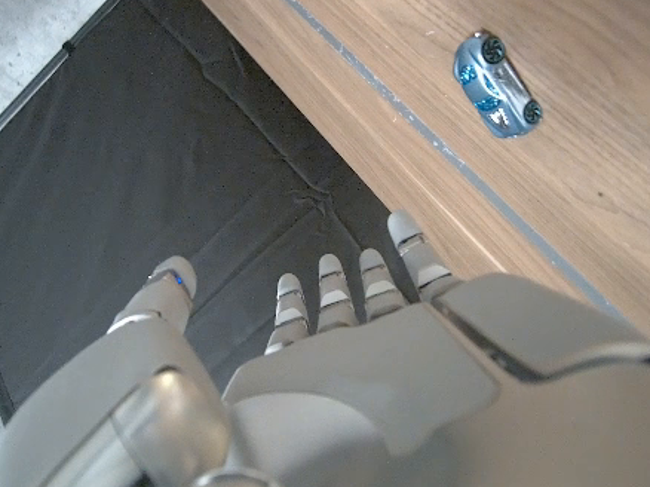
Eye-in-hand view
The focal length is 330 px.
### What is the length of the blue car at its widest or tallest, whichever is longer?
About 71 mm.

### Depth estimate for the blue car, please.
About 219 mm.

